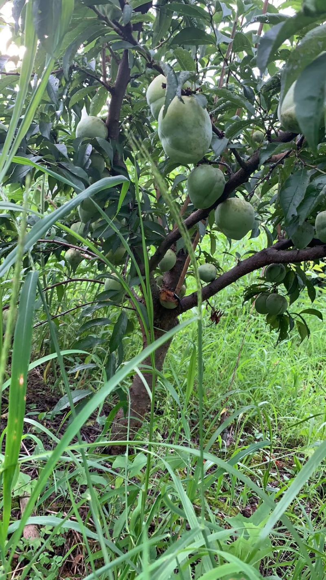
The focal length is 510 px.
the tree trunk major axis length = 215 mm
length (the cluster of green fruit @ (191, 149)) = 178 mm
the thick branch @ (225, 195) camera distance = 570 mm
the green unripe plum @ (185, 130) grip opening = 49 mm
